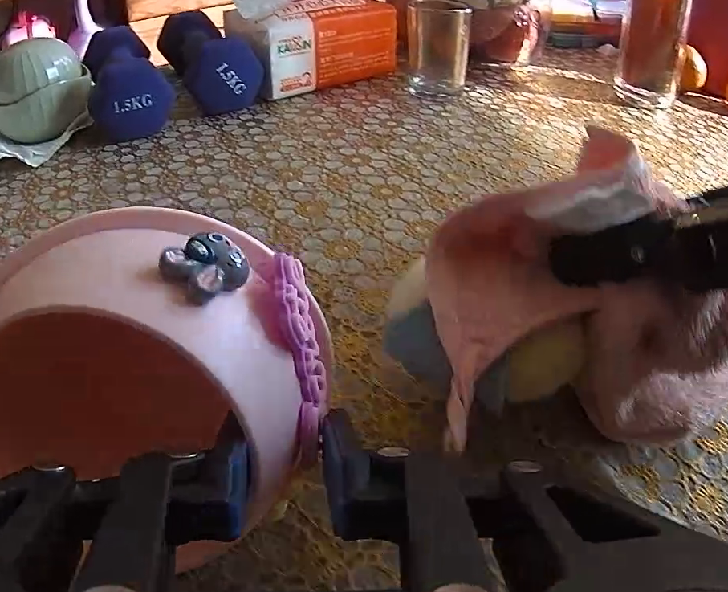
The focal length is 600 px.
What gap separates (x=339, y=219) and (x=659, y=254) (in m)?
0.199

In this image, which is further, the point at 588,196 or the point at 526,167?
the point at 526,167

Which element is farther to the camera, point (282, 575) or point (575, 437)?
point (575, 437)

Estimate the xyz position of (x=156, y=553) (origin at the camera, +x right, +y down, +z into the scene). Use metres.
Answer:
(-0.025, 0.032, 0.066)

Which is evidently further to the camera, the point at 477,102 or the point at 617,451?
the point at 477,102

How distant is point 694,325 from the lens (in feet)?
0.568

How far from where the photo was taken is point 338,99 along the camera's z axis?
18.56 inches

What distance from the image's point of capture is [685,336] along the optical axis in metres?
0.176

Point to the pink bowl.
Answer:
(131, 354)

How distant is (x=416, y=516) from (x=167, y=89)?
40.4cm

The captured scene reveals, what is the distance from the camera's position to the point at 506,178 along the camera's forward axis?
1.218 feet

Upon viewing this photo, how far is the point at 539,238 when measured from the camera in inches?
7.15

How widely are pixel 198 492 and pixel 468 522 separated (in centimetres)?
4.2

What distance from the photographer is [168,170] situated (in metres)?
0.375

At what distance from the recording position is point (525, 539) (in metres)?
0.080

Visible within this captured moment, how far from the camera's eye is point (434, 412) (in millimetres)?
229

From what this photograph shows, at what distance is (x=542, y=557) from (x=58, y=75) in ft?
1.504

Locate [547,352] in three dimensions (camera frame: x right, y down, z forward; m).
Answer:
(0.063, 0.019, 0.197)
